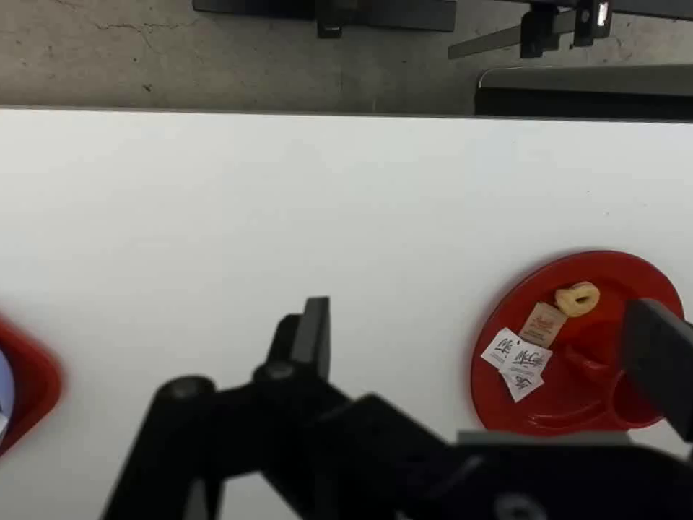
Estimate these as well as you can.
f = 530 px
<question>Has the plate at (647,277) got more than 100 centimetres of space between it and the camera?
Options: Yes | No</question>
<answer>No</answer>
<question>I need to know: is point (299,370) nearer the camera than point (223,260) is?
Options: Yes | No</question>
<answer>Yes</answer>
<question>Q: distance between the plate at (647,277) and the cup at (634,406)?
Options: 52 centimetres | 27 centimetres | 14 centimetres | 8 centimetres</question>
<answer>14 centimetres</answer>
